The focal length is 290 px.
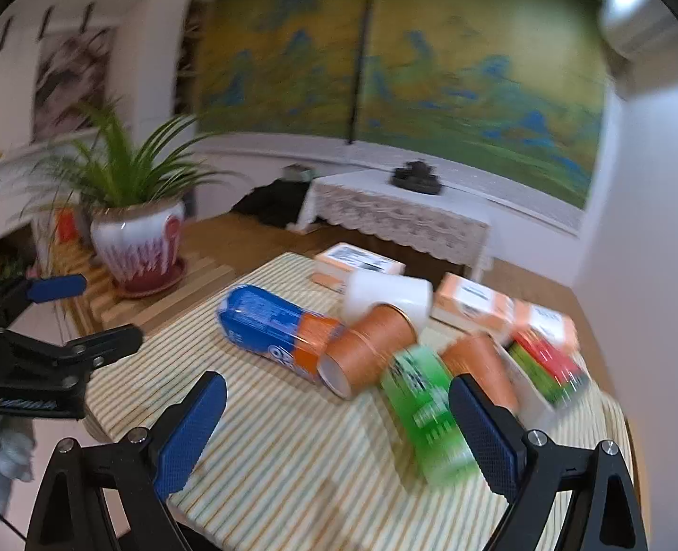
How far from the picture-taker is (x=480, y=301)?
373 mm

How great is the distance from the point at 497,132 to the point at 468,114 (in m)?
0.185

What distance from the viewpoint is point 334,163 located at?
180.0cm

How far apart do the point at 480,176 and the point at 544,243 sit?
54.8cm

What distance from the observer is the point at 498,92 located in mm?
1196

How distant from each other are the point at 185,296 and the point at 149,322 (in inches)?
3.08

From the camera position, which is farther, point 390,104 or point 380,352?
point 390,104

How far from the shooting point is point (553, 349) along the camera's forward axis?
23.4 cm

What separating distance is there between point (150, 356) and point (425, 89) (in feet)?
5.742

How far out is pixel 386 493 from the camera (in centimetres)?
18.0

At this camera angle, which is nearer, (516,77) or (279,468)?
(279,468)

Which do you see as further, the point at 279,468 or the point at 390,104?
the point at 390,104

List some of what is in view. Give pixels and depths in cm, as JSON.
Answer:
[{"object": "cups", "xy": [367, 346], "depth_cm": 25.5}, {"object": "worktop", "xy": [288, 476], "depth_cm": 18.6}]

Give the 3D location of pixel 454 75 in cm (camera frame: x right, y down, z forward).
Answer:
(64.3, -113.3, 126.6)

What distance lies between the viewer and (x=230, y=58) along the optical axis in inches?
68.89

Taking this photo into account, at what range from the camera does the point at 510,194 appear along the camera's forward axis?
1.408 metres

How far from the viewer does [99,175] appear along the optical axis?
31.1 cm

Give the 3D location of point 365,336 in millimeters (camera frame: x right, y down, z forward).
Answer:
(25, 56, 262)
